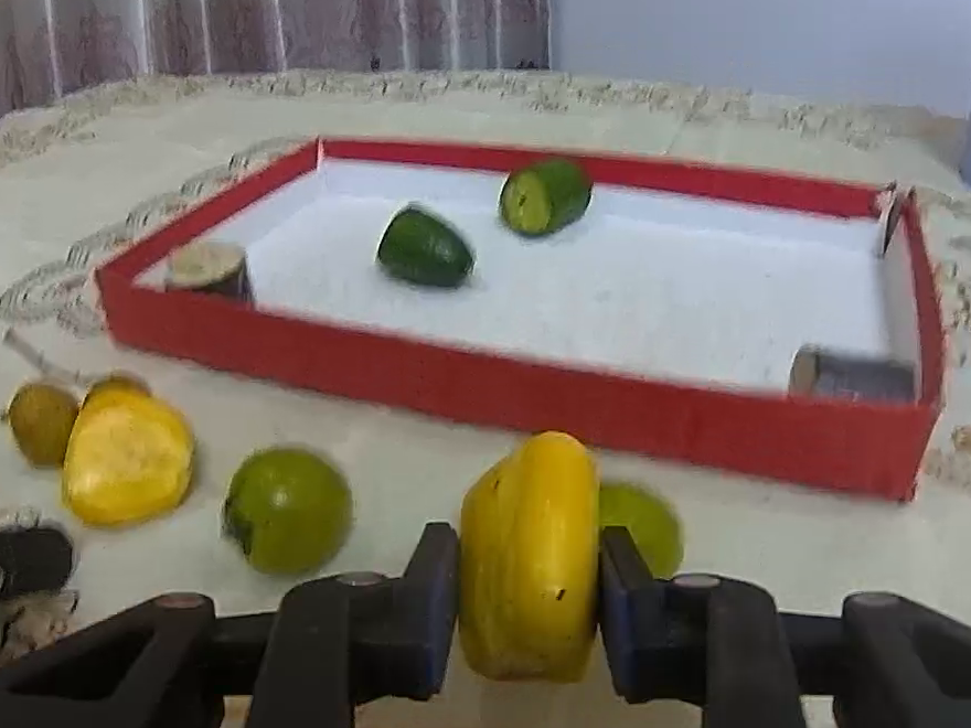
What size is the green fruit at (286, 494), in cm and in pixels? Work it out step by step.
True size ≈ 3.4 cm
Opposite edges: (286, 447), (286, 575)
Apparent size = 575 − 447 = 128 px
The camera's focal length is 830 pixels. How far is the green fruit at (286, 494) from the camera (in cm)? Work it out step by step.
Depth = focal length × true size / apparent size = 830 × 3.4 / 128 = 22.0 cm
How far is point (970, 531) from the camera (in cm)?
21.8
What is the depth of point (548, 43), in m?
1.456
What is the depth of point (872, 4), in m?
1.094
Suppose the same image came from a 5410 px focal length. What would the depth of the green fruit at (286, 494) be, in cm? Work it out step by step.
Depth = focal length × true size / apparent size = 5410 × 3.4 / 128 = 143.7 cm
